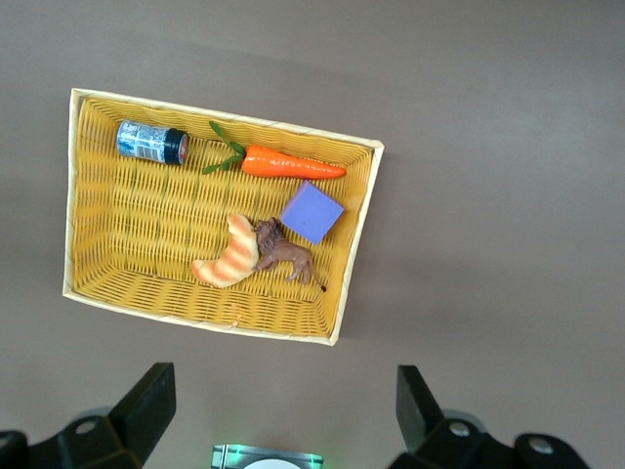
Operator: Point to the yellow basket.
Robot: (73, 195)
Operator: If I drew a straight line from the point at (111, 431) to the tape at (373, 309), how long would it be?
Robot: I can't tell, because I don't see any tape.
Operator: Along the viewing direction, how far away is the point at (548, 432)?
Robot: roughly 660 millimetres
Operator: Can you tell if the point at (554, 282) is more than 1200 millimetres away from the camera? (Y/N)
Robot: N
